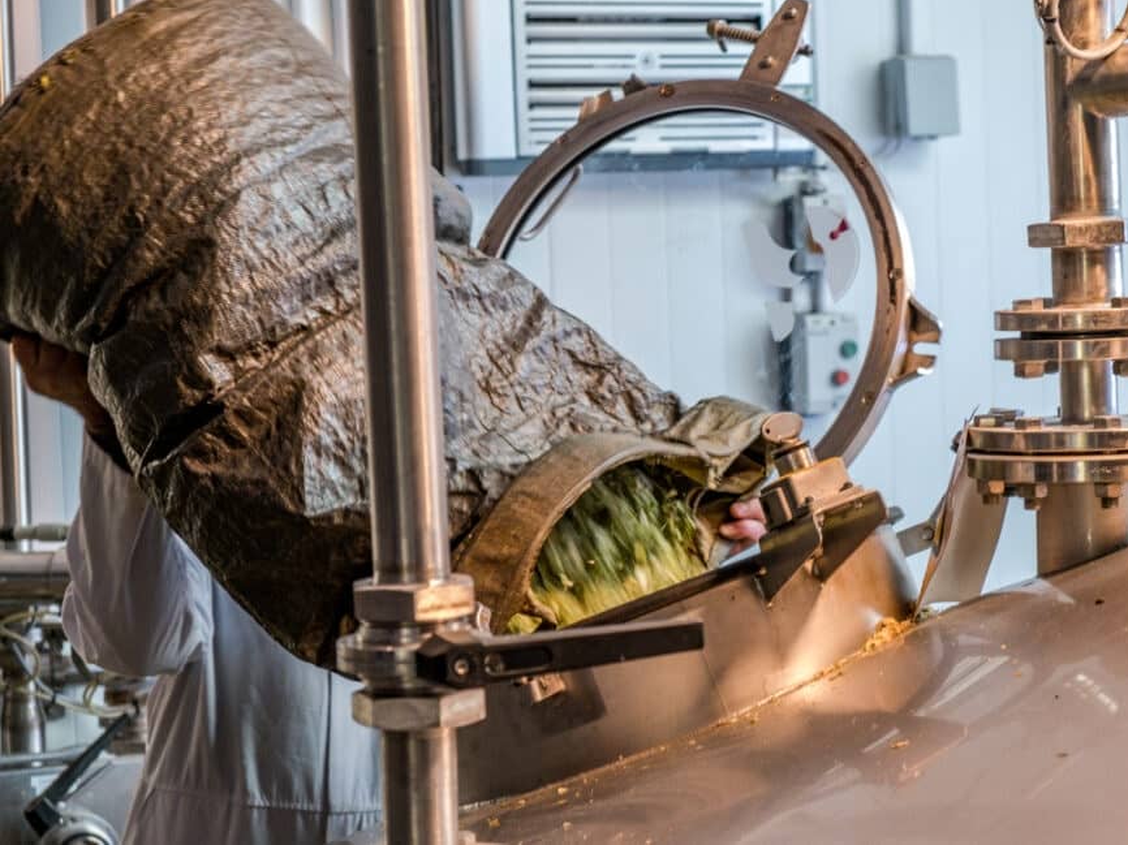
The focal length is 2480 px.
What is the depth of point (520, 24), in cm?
451.2
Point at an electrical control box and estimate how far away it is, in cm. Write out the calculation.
Location: (822, 361)
Edges: (810, 414), (832, 311)
Span in pixels = sqrt((832 - 810)^2 + (414 - 311)^2) = 105 px
Physical span ≈ 20.1 cm
Depth = focal length * physical span / span in pixels = 2480 * 20.1 / 105 = 474.7 cm
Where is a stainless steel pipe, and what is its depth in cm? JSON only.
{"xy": [1084, 190], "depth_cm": 214.7}
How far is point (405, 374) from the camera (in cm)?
161.6
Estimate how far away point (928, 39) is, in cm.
500.4
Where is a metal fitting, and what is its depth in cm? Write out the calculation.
Location: (421, 711)
Edges: (352, 714), (486, 708)
Span in pixels = sqrt((486 - 352)^2 + (714 - 708)^2) = 134 px
Physical span ≈ 8.8 cm
Depth = focal length * physical span / span in pixels = 2480 * 8.8 / 134 = 162.9 cm
